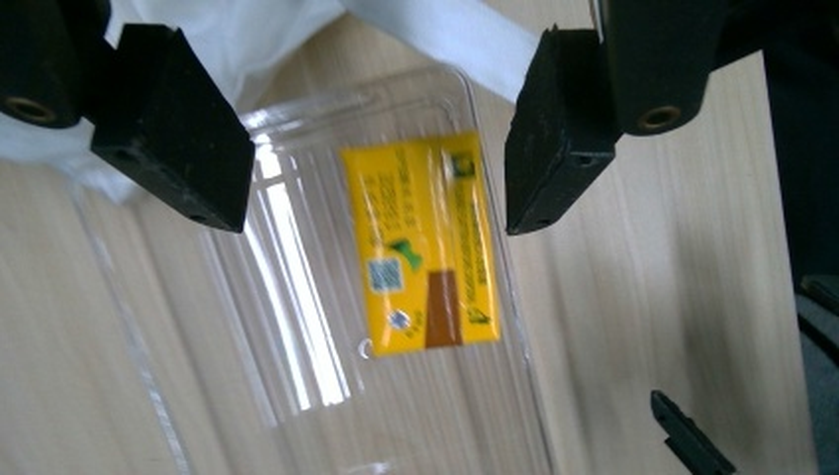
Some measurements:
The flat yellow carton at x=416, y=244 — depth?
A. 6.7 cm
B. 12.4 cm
B.
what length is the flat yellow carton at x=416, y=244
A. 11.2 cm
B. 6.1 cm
B.
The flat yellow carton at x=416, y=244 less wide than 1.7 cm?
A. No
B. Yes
A.
